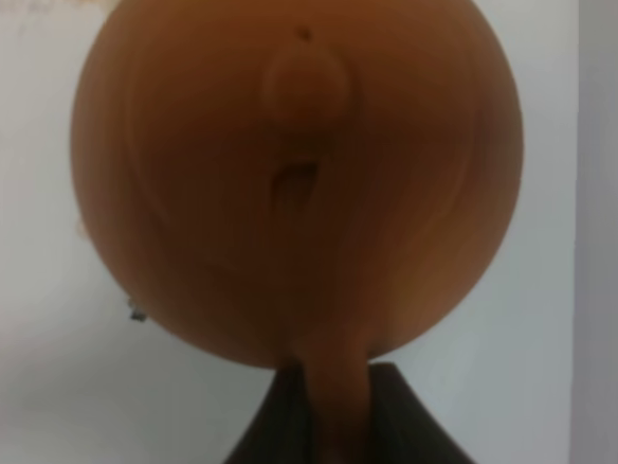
The surface at (120, 391) appears at a camera distance of 8.4 in.
The range from the camera to the surface at (30, 126) is 7.3 in.
Looking at the surface at (569, 208) and the surface at (104, 447), what sits nearer the lens is the surface at (104, 447).
The depth of the surface at (534, 207) is 14.4 in.
The Euclidean distance from the surface at (104, 447) to the surface at (120, 391) measures 0.7 in.
From the viewpoint of this photo, the surface at (552, 433) is 16.4 in away.
The camera sees the surface at (577, 10) at a depth of 14.4 in.
